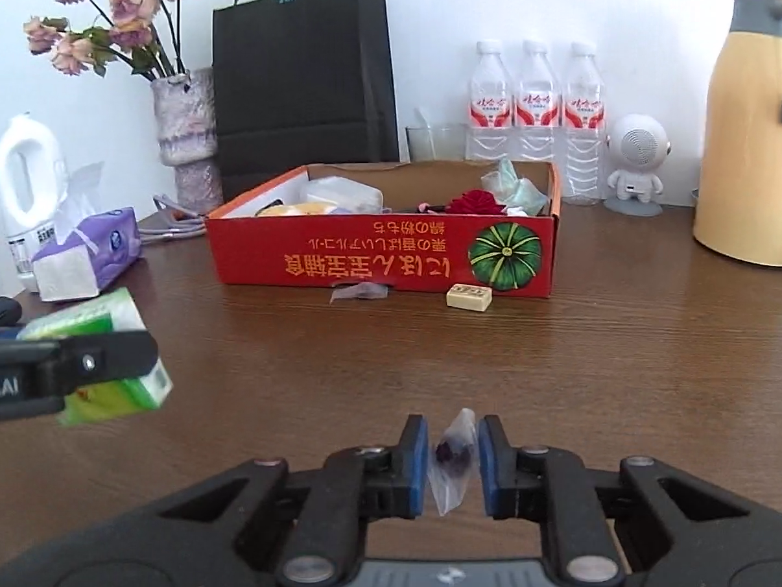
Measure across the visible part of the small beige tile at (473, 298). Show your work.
Actual span ≈ 3.6 cm
Edge pixels: (446, 294), (491, 301)
Span in pixels = √((491 − 446)² + (301 − 294)²) = 46 px
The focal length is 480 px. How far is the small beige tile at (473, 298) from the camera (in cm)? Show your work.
Distance = focal length × actual span / span in pixels = 480 × 3.6 / 46 = 37.6 cm
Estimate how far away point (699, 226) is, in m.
0.502
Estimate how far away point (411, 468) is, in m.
0.098
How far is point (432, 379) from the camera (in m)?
0.305
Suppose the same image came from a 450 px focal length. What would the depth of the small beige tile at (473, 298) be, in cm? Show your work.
Distance = focal length × actual span / span in pixels = 450 × 3.6 / 46 = 35.2 cm
